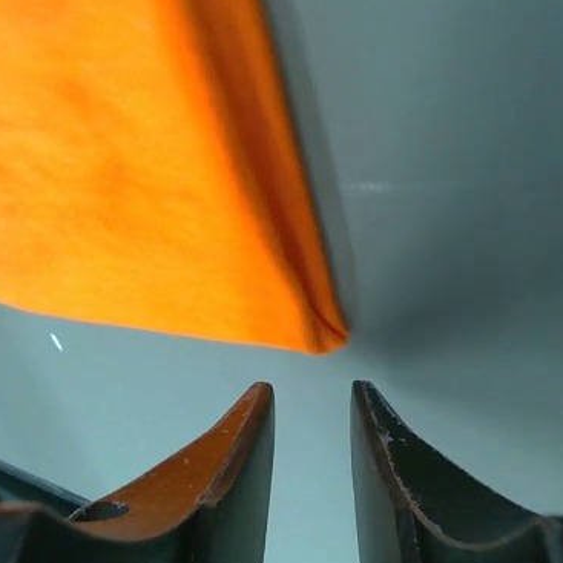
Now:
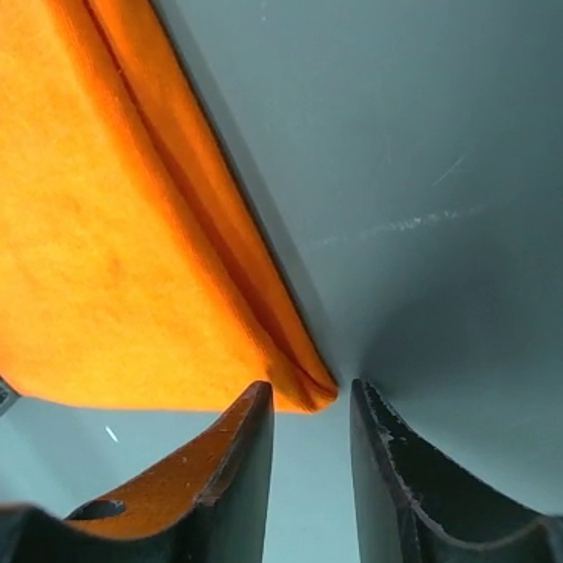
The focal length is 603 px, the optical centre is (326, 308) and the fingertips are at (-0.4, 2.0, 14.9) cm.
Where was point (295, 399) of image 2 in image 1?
[306, 340]
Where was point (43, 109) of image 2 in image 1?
out of view
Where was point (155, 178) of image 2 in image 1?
[206, 90]
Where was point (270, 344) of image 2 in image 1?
[293, 284]
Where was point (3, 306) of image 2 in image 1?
out of view
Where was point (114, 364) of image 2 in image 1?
[93, 275]
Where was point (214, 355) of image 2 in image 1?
[224, 284]
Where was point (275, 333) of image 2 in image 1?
[299, 272]
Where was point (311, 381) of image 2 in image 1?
[325, 324]
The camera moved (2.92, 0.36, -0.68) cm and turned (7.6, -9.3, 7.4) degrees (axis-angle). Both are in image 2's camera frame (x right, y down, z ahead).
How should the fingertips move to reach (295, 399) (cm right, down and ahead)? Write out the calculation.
In image 1: (306, 340)
Lens distortion: small
Without the rotation = (306, 340) rotated by (-7.6, 9.3, -7.4) degrees = (414, 418)
Shift in x = 414 − 295 = 119 px
Pixels from centre = 414 − 326 = 88 px
Depth = (focal length × move right − pixels from centre × move ahead) / shift = (603 × 2.92 − 88 × (-0.68)) / 119 = (1760.76 − (-59.84)) / 119 = 1820.6 / 119 = 15.3 cm
Right of the camera = (x − centre x) × depth / focal length = (295 − 326) × 15.3 / 603 = -0.8 cm
Down from the camera = (y − centre y) × depth / focal length = (399 − 308) × 15.3 / 603 = 2.3 cm
From the fingertips = (right, down, depth) − fingertips = (-0.8, 2.3, 15.3) − (-0.4, 2.0, 14.9) = (-0.4, 0.3, 0.4) cm
Between the fingers? yes
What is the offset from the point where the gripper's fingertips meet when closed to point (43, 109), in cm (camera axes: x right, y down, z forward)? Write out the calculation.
In image 1: out of view, so can't triangulate
Depth by eye ≈ 14.8 cm
Right of the camera = (x − centre x) × depth / focal length = (43 − 326) × 14.8 / 603 = -6.9 cm
Down from the camera = (y − centre y) × depth / focal length = (109 − 308) × 14.8 / 603 = -4.9 cm
From the fingertips = (right, down, depth) − fingertips = (-6.9, -4.9, 14.8) − (-0.4, 2.0, 14.9) = (-6.5, -6.9, -0.1) cm
Between the fingers? no
